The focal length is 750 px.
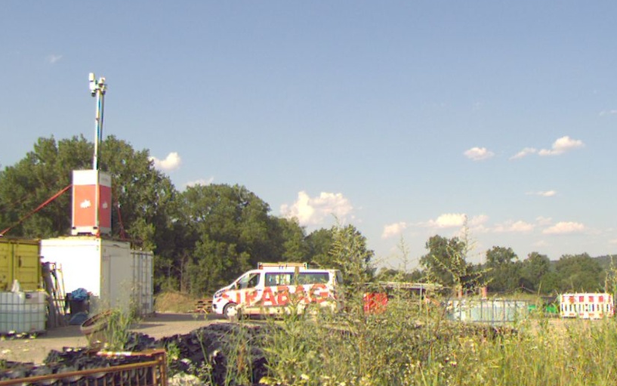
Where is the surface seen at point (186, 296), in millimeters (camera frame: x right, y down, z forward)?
(-6655, 5402, 40403)

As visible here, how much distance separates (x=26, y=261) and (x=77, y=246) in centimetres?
438

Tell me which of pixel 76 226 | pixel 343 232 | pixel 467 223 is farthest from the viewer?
pixel 76 226

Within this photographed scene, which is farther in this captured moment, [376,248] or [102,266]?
[102,266]

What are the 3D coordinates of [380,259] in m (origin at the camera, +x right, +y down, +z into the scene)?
(0.53, 0.48, 5.56)

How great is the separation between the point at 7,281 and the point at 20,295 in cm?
165

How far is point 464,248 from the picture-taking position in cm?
494

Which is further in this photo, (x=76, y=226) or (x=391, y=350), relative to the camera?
(x=76, y=226)

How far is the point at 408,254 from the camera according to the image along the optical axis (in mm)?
5773

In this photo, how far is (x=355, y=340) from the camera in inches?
210

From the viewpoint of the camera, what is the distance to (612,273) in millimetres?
7545

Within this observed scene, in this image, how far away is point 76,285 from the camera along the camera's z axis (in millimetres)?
25568

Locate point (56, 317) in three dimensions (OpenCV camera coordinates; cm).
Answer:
(-750, 356, 2210)

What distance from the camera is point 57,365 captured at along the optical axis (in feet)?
14.0

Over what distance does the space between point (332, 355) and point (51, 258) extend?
22771mm

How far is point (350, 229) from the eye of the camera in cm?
529

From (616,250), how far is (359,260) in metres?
4.00

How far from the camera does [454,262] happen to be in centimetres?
501

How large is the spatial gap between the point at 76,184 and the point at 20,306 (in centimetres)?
795

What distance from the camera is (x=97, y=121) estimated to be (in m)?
27.1

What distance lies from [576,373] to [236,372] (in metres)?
3.13

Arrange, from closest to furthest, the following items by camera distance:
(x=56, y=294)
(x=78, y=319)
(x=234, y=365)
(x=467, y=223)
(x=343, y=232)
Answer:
(x=467, y=223)
(x=343, y=232)
(x=234, y=365)
(x=56, y=294)
(x=78, y=319)
